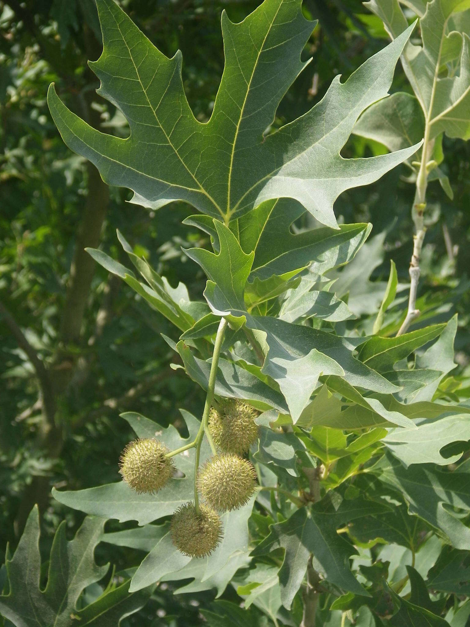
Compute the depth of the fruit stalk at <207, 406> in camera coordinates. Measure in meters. approx. 0.414 m
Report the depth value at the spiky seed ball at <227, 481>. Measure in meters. approx. 0.432 m
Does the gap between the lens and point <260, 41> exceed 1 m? no
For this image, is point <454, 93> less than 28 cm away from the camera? no
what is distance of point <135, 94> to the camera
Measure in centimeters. approx. 44.0 cm
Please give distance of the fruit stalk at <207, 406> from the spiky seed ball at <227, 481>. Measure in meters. approx. 0.040 m
